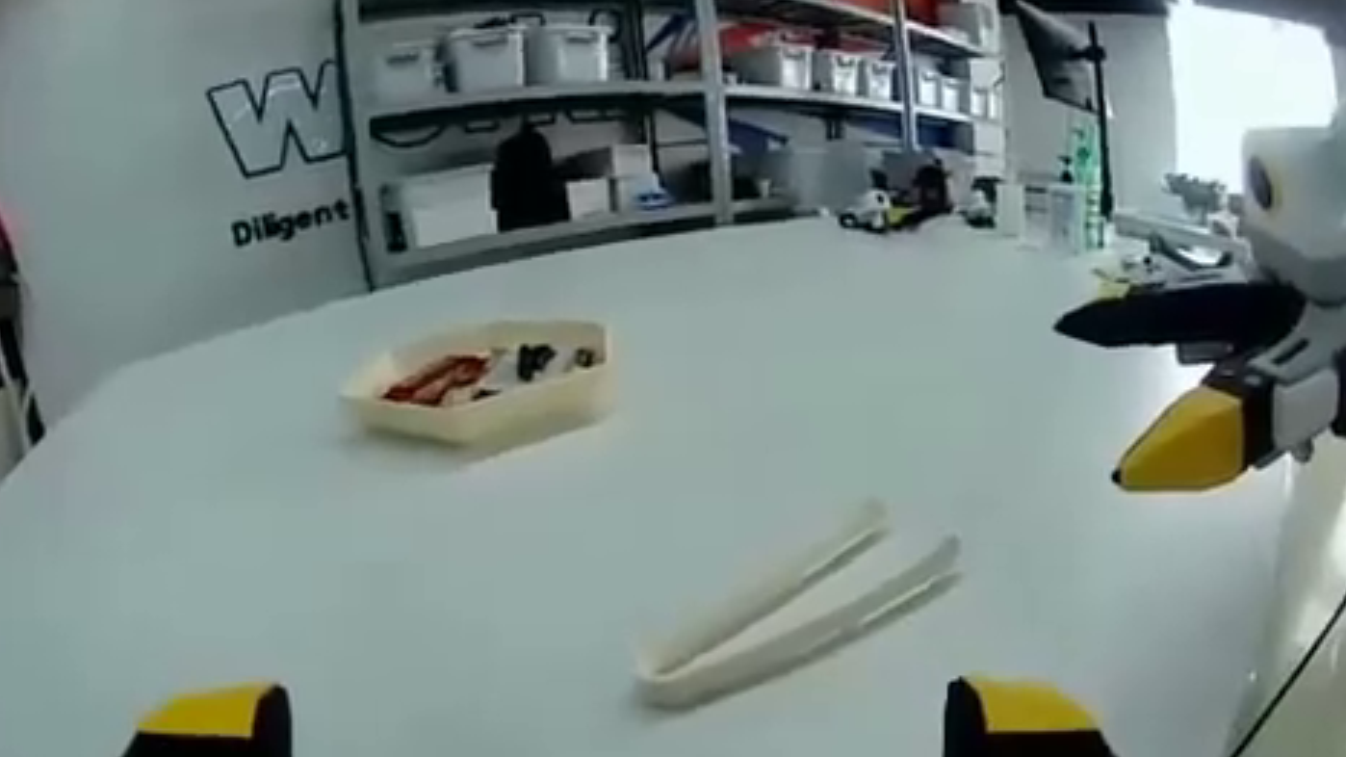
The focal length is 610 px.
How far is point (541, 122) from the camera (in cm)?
257.0
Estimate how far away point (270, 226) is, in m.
2.15
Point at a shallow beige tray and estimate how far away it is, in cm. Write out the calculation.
Location: (573, 400)
Opposite edges: (356, 413), (614, 361)
Apparent size = √((614 − 356)² + (413 − 361)²) = 263 px
True size ≈ 18.7 cm
Depth = focal length × true size ÷ apparent size = 610 × 18.7 ÷ 263 = 43.4 cm
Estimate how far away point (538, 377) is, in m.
0.42
